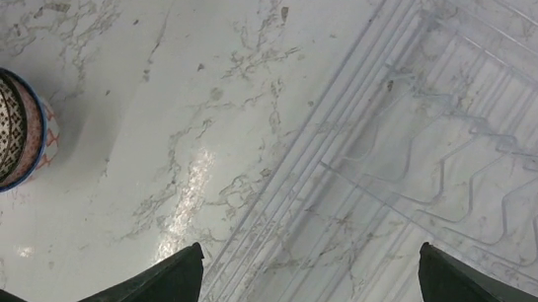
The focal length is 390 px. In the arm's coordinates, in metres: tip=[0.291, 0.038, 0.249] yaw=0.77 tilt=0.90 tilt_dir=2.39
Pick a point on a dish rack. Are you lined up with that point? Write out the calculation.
Dish rack: pixel (468, 128)
Going straight down, the gripper lands at: (324, 231)
Offset right in the image ~ 0.142 m
Offset up in the image ~ 0.100 m
Image right, in the arm's axes = (cos(yaw), sin(yaw)) = (cos(0.77), sin(0.77)) = (0.718, 0.696)
Image up, in the arm's axes = (-sin(yaw), cos(yaw)) = (-0.696, 0.718)
Move = offset right * image right + offset up * image up = 0.142 * (0.718, 0.696) + 0.100 * (-0.696, 0.718) = (0.032, 0.171) m
New position = tip + move = (0.291, 0.038) + (0.032, 0.171) = (0.323, 0.209) m
Length of the move = sqrt(0.032**2 + 0.171**2) = 0.174 m
Lined up (within 0.02 m)? 0.174 >= 0.02, so no
